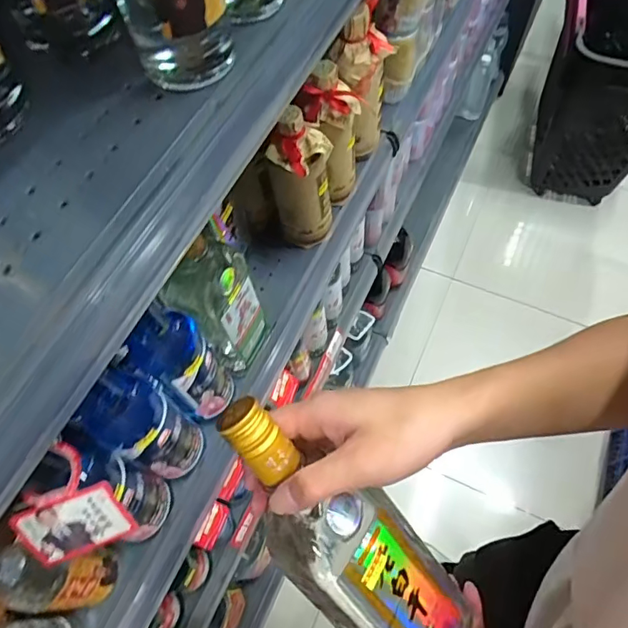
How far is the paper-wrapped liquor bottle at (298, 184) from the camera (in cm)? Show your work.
Opposite edges: (296, 105), (296, 246)
Physical size ≈ 16.7 cm
Apparent size = 246 - 105 = 141 px
Focal length ≈ 490 px
Distance = focal length * physical size / apparent size = 490 * 16.7 / 141 = 58.0 cm
